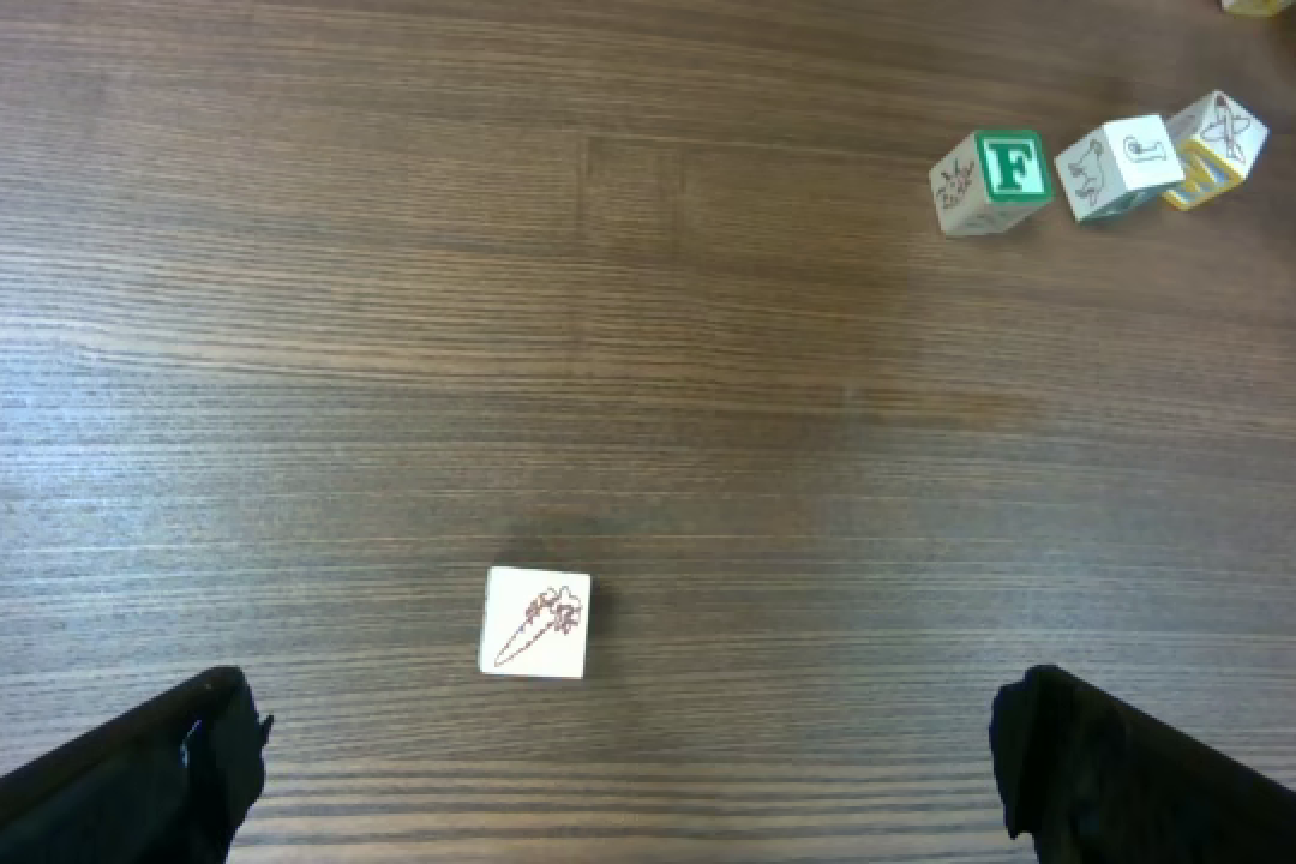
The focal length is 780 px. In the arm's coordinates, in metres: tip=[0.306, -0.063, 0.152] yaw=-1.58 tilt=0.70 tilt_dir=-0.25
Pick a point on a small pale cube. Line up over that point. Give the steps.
Small pale cube: pixel (534, 598)
Where the gripper would land: (541, 648)
Gap right in the image ≈ -0.003 m
Gap up in the image ≈ 0.014 m
Image right, in the arm's axes = (cos(yaw), sin(yaw)) = (cos(-1.58), sin(-1.58)) = (-0.009, -1.000)
Image up, in the arm's axes = (-sin(yaw), cos(yaw)) = (1.000, -0.009)
Move = gap right * image right + gap up * image up = -0.003 * (-0.009, -1.000) + 0.014 * (1.000, -0.009) = (0.014, 0.003) m
New position = tip + move = (0.306, -0.063) + (0.014, 0.003) = (0.320, -0.060) m
Length of the move = sqrt(0.014^2 + 0.003^2) = 0.014 m
Lined up before the move (within 0.02 m)? 0.014 < 0.02, so yes
